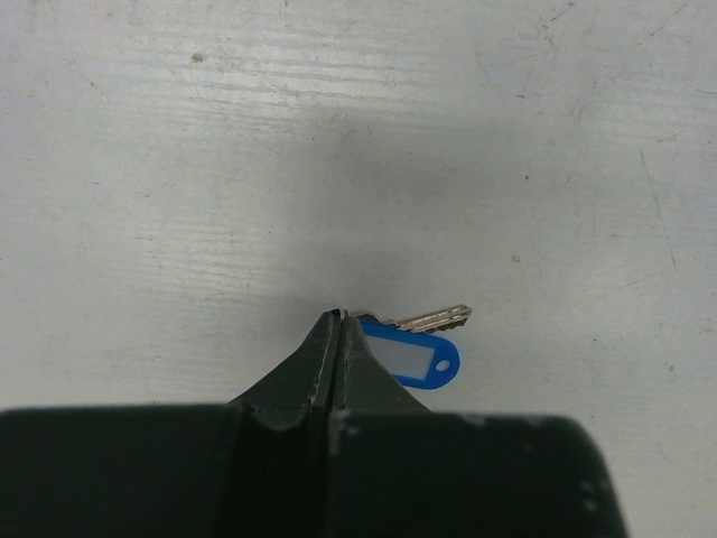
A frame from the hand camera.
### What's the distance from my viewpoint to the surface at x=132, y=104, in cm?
I'd say 13.8 centimetres.

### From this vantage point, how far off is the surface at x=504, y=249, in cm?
I'd estimate 15.8 centimetres.

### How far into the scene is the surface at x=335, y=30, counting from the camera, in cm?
Around 13.5 centimetres.

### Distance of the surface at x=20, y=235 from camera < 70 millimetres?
No

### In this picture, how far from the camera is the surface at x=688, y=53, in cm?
Roughly 14.1 centimetres from the viewpoint.

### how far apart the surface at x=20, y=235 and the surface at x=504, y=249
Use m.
Just about 0.168 metres.

